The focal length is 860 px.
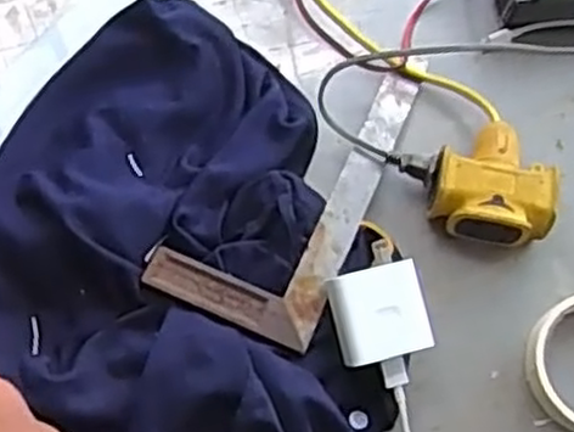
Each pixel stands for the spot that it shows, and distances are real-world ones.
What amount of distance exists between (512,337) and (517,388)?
3.5cm

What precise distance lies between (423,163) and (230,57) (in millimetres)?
160

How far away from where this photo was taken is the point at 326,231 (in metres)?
0.583

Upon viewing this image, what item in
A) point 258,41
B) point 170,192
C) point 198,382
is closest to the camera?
point 198,382

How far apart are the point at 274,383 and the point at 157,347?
7.7 centimetres

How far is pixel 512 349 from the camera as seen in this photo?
0.593 metres

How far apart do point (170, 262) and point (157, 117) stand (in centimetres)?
11.0

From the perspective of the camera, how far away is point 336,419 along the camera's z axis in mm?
532

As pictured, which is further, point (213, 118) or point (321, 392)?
point (213, 118)

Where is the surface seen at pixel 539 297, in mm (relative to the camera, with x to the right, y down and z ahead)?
(178, 57, 608)

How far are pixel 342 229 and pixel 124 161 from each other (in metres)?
0.157

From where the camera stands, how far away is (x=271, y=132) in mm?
610

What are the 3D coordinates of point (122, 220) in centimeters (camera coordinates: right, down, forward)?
(-10.7, 0.3, 56.4)

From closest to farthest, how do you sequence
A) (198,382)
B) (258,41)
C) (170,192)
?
1. (198,382)
2. (170,192)
3. (258,41)

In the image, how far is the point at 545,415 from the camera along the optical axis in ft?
1.876

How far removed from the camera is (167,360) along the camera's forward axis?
21.00 inches

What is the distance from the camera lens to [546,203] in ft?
1.884

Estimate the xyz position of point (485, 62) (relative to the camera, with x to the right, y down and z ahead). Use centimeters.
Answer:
(15.4, -11.9, 66.1)

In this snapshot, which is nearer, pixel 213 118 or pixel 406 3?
pixel 213 118

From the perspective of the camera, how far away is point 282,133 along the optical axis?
0.613 meters

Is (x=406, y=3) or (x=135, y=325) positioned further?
(x=406, y=3)

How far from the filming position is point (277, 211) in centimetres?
58.1

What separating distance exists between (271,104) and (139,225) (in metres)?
0.135
